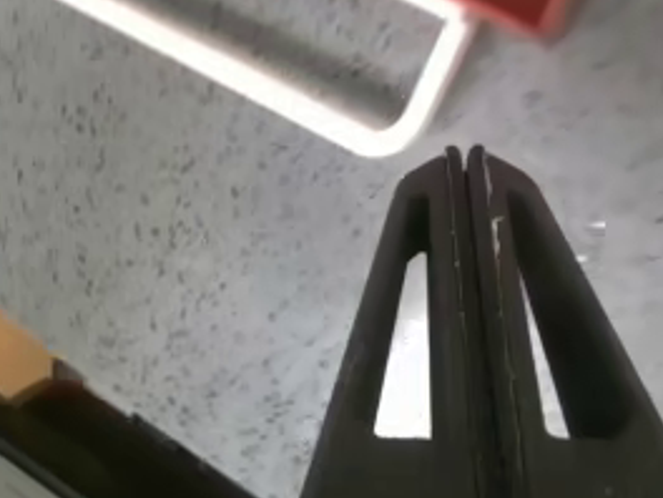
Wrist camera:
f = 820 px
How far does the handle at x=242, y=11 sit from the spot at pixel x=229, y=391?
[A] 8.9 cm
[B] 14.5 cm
[B]

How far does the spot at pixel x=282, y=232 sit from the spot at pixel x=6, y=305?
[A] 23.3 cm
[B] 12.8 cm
[B]

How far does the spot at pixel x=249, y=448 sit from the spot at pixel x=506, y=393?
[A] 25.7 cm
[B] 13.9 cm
[A]

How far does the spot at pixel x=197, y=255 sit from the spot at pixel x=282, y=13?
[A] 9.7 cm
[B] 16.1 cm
[A]

